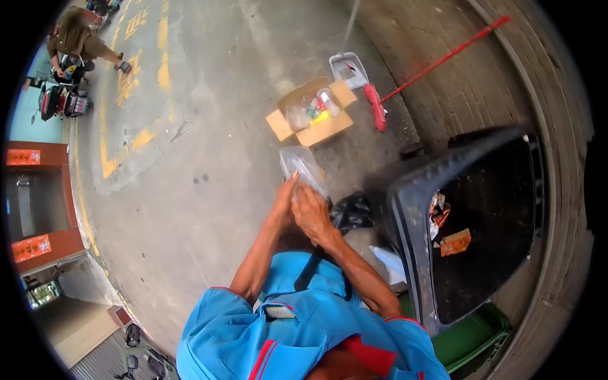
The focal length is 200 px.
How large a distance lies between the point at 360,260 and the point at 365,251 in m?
1.039

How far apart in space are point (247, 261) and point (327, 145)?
1.000 m

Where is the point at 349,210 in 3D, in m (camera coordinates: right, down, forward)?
(0.294, 0.158, 1.215)

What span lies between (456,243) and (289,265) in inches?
34.59

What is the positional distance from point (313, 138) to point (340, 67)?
0.653 metres

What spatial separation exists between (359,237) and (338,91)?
980 mm

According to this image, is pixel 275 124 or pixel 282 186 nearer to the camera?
pixel 282 186

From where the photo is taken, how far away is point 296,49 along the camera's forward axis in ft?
4.220

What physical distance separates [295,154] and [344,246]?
306 mm

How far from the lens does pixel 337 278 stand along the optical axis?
1.656 ft

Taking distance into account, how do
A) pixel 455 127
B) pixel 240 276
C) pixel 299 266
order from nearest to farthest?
pixel 240 276
pixel 299 266
pixel 455 127

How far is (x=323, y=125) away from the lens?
1.072 meters

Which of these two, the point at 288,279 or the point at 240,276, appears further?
the point at 288,279

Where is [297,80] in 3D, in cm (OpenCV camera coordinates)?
(-4.4, -76.5, 126.4)

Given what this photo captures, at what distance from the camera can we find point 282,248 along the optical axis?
60.8 cm

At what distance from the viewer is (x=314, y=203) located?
17.28 inches

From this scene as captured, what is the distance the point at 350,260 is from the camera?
15.59 inches

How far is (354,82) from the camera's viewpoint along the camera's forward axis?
1183mm

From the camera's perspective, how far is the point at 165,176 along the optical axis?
131.0cm

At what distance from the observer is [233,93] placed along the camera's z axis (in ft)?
4.196

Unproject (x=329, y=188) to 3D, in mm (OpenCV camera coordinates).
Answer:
(173, 15, 1297)

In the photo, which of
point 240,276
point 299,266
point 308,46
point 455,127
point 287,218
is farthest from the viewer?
point 308,46

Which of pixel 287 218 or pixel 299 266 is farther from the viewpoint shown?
pixel 299 266
